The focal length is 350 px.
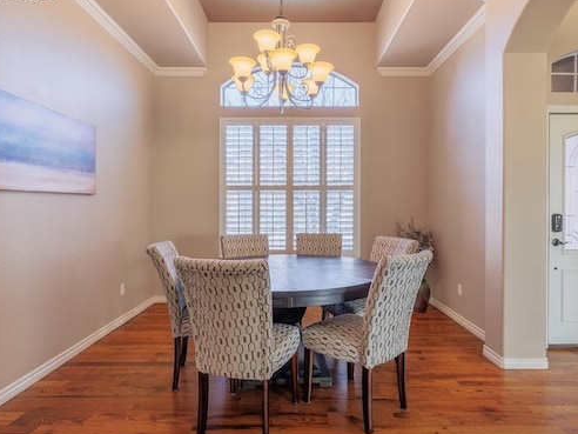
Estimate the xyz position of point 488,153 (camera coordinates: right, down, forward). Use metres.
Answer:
(1.62, -0.52, 2.84)

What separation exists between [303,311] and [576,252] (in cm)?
241

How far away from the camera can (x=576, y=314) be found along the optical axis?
9.93 feet

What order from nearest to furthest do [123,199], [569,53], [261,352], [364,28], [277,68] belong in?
1. [261,352]
2. [277,68]
3. [569,53]
4. [123,199]
5. [364,28]

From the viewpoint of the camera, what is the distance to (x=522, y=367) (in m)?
2.64

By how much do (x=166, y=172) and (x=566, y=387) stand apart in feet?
14.4

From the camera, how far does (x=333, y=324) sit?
225 centimetres

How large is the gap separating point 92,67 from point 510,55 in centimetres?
345

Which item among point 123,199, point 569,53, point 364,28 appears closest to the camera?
point 569,53

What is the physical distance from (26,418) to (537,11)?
4.11 m

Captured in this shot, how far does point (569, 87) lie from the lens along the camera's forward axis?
2988 millimetres

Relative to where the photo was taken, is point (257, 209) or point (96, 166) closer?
point (96, 166)

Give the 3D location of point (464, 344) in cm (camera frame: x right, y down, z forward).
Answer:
(157, 113, 316)

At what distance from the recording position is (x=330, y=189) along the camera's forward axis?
4.51 meters

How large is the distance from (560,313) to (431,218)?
167cm

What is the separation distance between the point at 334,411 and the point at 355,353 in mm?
469

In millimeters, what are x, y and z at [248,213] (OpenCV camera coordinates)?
(-524, -48, 4526)

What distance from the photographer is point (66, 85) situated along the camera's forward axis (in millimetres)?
2741

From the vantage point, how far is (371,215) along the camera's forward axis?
14.8 ft

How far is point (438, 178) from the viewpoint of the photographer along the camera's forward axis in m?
4.19

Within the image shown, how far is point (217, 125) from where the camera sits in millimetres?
4479

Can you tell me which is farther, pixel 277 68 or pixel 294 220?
pixel 294 220

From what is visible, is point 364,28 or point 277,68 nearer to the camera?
point 277,68
